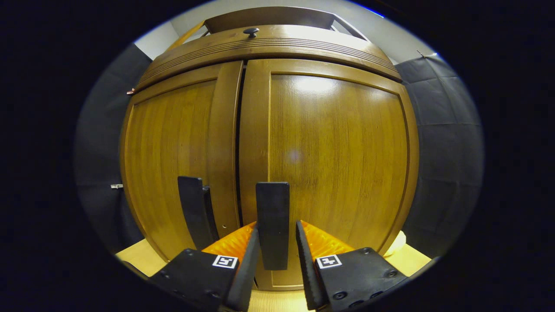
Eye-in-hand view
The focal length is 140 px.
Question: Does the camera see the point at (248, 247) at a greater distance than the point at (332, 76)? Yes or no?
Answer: no

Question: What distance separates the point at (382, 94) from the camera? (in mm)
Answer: The camera is 144 mm from the point at (382, 94).

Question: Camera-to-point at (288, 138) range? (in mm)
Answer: 148 mm, roughly.

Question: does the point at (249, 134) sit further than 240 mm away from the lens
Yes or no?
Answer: no

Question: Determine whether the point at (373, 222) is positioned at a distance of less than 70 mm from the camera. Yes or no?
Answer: no

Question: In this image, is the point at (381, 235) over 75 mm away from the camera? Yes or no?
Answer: yes

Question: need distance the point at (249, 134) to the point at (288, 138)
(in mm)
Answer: About 42 mm.

